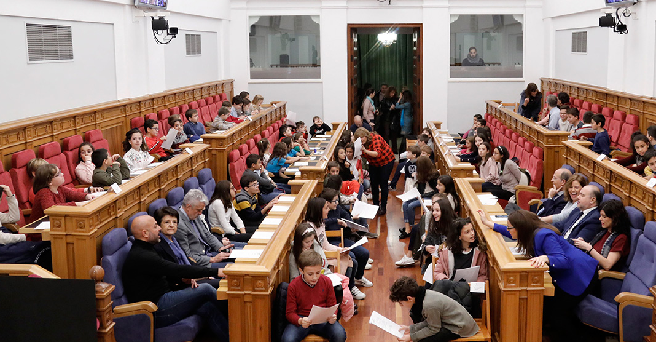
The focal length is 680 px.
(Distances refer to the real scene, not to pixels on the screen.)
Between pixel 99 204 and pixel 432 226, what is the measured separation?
2.75 meters

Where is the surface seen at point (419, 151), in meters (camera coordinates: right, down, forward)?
(1.27, -0.28, 9.33)

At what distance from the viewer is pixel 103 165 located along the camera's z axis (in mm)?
7033

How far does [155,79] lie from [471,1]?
7.28 meters

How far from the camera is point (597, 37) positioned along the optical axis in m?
11.2

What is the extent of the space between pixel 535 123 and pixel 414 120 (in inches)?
250

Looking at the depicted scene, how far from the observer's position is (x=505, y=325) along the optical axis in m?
4.37

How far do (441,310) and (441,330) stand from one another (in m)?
0.14

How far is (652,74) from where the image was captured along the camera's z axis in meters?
9.20

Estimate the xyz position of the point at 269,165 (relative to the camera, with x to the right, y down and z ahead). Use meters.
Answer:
(-0.76, -0.08, 9.02)

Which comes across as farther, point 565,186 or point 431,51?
point 431,51

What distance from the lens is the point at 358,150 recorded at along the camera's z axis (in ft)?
31.2

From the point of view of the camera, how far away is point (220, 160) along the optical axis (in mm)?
8485

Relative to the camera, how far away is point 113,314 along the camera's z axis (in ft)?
14.9

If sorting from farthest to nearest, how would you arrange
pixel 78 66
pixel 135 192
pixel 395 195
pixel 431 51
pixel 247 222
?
pixel 431 51, pixel 395 195, pixel 78 66, pixel 247 222, pixel 135 192

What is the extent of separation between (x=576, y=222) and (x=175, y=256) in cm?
311

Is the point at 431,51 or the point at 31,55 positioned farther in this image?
the point at 431,51

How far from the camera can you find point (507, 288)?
4321mm

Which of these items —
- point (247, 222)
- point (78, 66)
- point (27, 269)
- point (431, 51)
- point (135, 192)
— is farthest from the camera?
point (431, 51)

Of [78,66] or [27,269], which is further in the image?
[78,66]

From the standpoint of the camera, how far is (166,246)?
16.5 feet

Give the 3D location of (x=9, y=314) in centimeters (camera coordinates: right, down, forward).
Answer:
(-177, 80, 392)

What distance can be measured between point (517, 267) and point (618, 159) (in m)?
3.98
